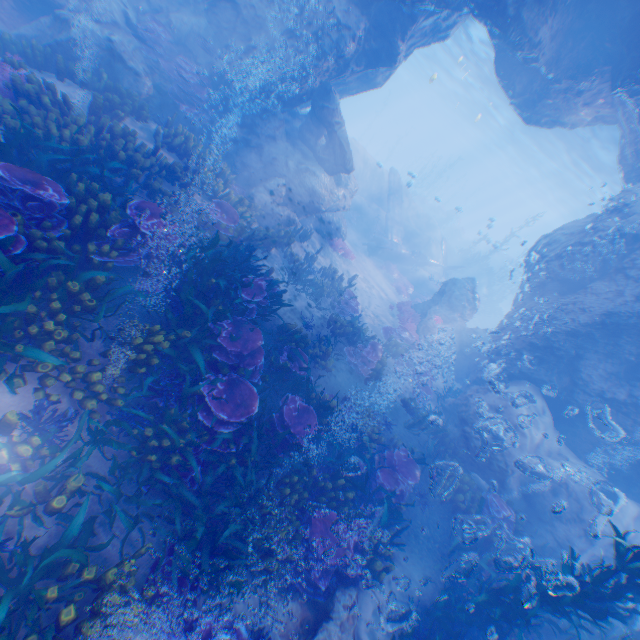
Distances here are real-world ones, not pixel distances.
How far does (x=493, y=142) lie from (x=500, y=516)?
2027 inches

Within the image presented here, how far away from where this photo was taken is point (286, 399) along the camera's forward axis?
8078 mm

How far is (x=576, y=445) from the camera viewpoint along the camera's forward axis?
11.1 m

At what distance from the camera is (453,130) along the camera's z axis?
70.2 meters

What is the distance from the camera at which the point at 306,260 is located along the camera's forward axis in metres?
14.3

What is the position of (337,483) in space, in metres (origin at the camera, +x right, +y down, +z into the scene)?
(0.40, 3.78, 7.40)

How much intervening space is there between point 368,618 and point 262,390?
16.8 ft

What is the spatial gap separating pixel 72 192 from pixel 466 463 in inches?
491

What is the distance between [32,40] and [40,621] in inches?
486

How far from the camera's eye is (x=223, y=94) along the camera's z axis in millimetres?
12031

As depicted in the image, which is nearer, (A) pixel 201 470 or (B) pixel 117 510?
(B) pixel 117 510

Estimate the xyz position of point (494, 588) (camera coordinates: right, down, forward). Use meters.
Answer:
(3.45, 5.31, 6.33)

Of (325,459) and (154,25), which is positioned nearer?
(325,459)

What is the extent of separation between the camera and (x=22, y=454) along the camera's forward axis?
4.01 m

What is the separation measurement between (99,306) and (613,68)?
48.1ft

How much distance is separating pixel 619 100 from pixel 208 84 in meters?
13.9

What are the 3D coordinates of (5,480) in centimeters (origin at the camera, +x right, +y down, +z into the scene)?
(-389, 198, 396)

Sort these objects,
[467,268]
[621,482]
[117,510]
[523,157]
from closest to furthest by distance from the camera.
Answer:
[117,510], [621,482], [467,268], [523,157]

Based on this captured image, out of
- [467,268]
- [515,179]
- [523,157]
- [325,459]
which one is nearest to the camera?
[325,459]

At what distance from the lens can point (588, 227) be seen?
12.3 m

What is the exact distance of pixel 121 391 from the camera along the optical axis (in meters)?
5.06

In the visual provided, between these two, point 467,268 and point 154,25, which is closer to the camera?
point 154,25

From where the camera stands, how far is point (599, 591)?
501 cm
